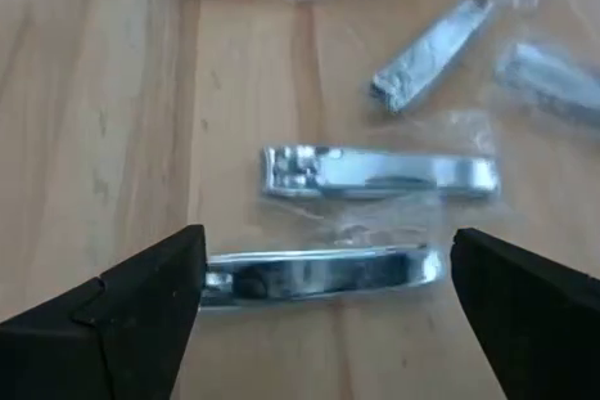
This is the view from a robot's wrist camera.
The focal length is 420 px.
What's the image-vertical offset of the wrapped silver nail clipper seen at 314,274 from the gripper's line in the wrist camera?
Down by 0.01 m.

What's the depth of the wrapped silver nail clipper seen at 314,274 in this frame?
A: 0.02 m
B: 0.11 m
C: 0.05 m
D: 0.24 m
B

